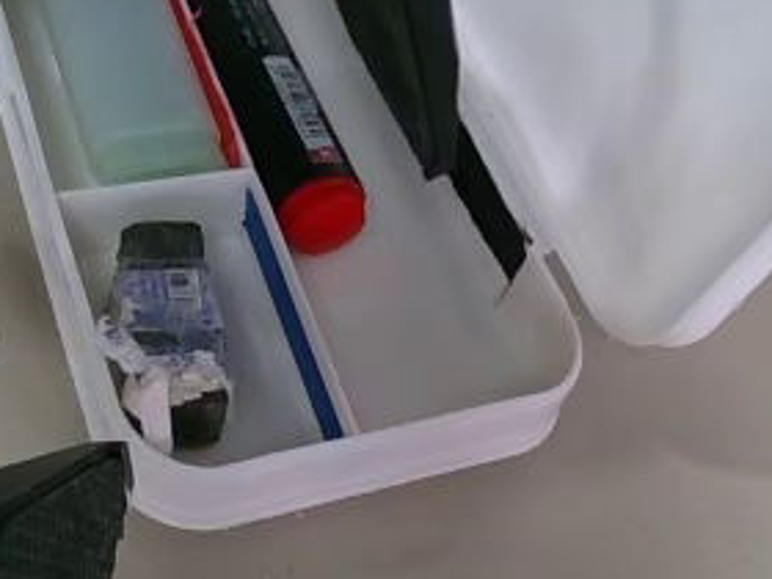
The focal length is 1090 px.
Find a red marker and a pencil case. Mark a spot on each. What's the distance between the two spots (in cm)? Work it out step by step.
Red marker: at (235, 26), depth ≈ 22.4 cm
Pencil case: at (373, 343), depth ≈ 20.6 cm
Gap across the image ≈ 7.3 cm
Depth gap = 22.4 - 20.6 = 1.8 cm
Distance = √(gap across the image² + depth gap²) = √(7.3² + 1.8²) = 7.5 cm
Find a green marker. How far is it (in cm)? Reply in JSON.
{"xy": [111, 26], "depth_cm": 22.1}
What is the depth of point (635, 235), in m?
0.20
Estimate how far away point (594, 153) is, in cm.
21.3
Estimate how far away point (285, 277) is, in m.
0.20
